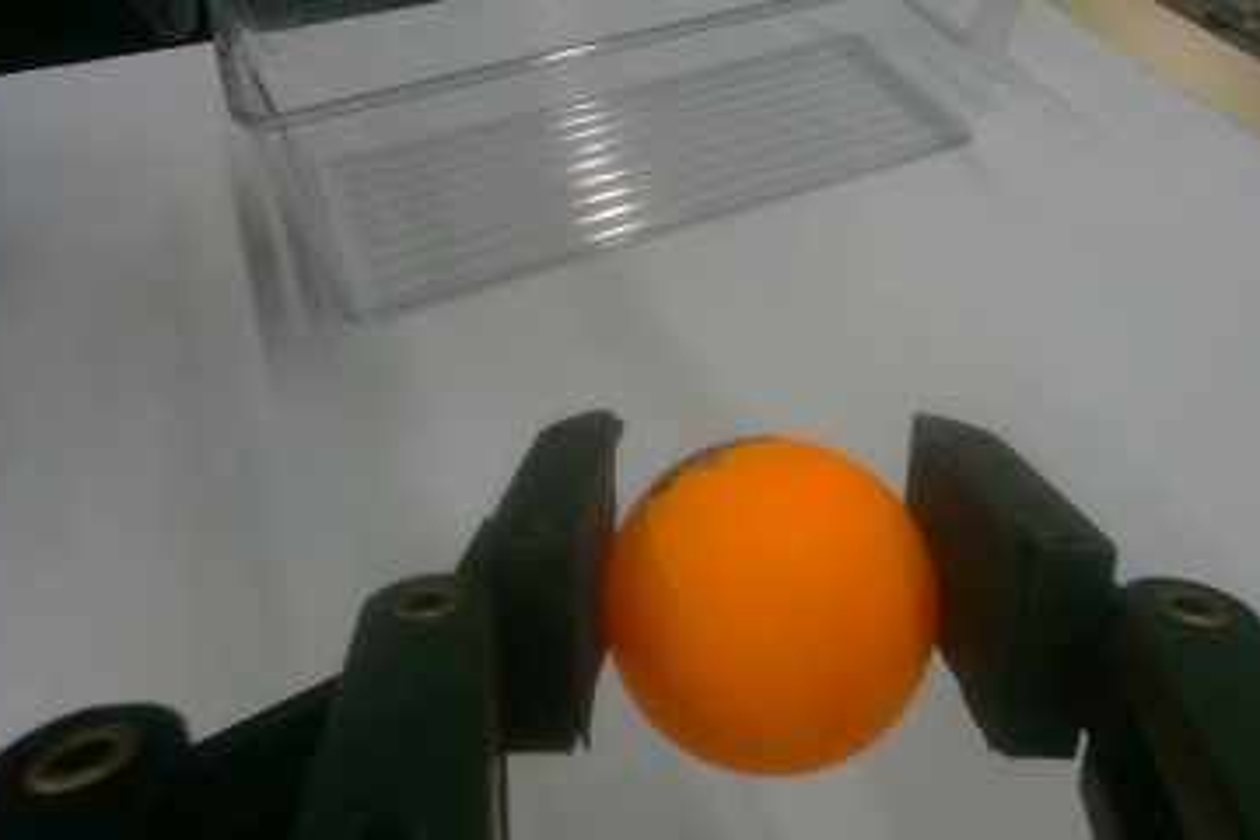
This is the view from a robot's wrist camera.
With the gripper opened to 13 millimeters, will the orange ball at [771, 593] fit between the fingers? No.
Given the orange ball at [771, 593] and the box at [460, 113], return the one farther from the camera. The box.
